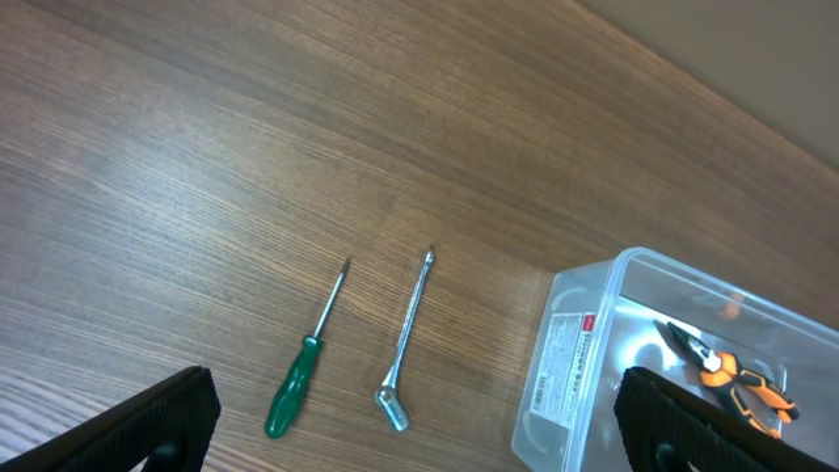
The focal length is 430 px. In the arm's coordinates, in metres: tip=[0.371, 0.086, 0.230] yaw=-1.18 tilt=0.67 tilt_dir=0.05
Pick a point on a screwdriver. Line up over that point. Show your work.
Screwdriver: pixel (286, 404)
Going straight down, the gripper lands at: (337, 330)
Error right in the image ~ -0.034 m
Error up in the image ~ -0.052 m
Image right, in the arm's axes = (cos(yaw), sin(yaw)) = (cos(-1.18), sin(-1.18)) = (0.381, -0.925)
Image up, in the arm's axes = (-sin(yaw), cos(yaw)) = (0.925, 0.381)
Move = error right * image right + error up * image up = -0.034 * (0.381, -0.925) + (-0.052) * (0.925, 0.381) = (-0.061, 0.012) m
Goal = tip + move = (0.371, 0.086) + (-0.061, 0.012) = (0.310, 0.098) m
Length of the move = sqrt((-0.061)**2 + 0.012**2) = 0.062 m
Lined up before the move (within 0.02 m)? 0.062 >= 0.02, so no
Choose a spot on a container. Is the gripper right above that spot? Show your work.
Container: pixel (572, 439)
Going straight down, the gripper lands at: (337, 330)
Error right in the image ~ 0.141 m
Error up in the image ~ -0.062 m
Image right, in the arm's axes = (cos(yaw), sin(yaw)) = (cos(-1.18), sin(-1.18)) = (0.381, -0.925)
Image up, in the arm's axes = (-sin(yaw), cos(yaw)) = (0.925, 0.381)
Move = error right * image right + error up * image up = 0.141 * (0.381, -0.925) + (-0.062) * (0.925, 0.381) = (-0.004, -0.154) m
Goal = tip + move = (0.371, 0.086) + (-0.004, -0.154) = (0.367, -0.068) m
Length of the move = sqrt((-0.004)**2 + (-0.154)**2) = 0.154 m
Lined up (within 0.02 m)? 0.154 >= 0.02, so no
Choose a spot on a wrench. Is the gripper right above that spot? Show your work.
Wrench: pixel (386, 397)
Going straight down, the gripper lands at: (337, 330)
Error right in the image ~ 0.040 m
Error up in the image ~ -0.051 m
Image right, in the arm's axes = (cos(yaw), sin(yaw)) = (cos(-1.18), sin(-1.18)) = (0.381, -0.925)
Image up, in the arm's axes = (-sin(yaw), cos(yaw)) = (0.925, 0.381)
Move = error right * image right + error up * image up = 0.040 * (0.381, -0.925) + (-0.051) * (0.925, 0.381) = (-0.032, -0.056) m
Goal = tip + move = (0.371, 0.086) + (-0.032, -0.056) = (0.339, 0.030) m
Length of the move = sqrt((-0.032)**2 + (-0.056)**2) = 0.064 m
Lined up (within 0.02 m)? 0.064 >= 0.02, so no
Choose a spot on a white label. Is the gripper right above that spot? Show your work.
White label: pixel (564, 353)
Going straight down, the gripper lands at: (337, 330)
Error right in the image ~ 0.163 m
Error up in the image ~ -0.014 m
Image right, in the arm's axes = (cos(yaw), sin(yaw)) = (cos(-1.18), sin(-1.18)) = (0.381, -0.925)
Image up, in the arm's axes = (-sin(yaw), cos(yaw)) = (0.925, 0.381)
Move = error right * image right + error up * image up = 0.163 * (0.381, -0.925) + (-0.014) * (0.925, 0.381) = (0.049, -0.156) m
Goal = tip + move = (0.371, 0.086) + (0.049, -0.156) = (0.420, -0.070) m
Length of the move = sqrt(0.049**2 + (-0.156)**2) = 0.164 m
Lined up (within 0.02 m)? 0.164 >= 0.02, so no
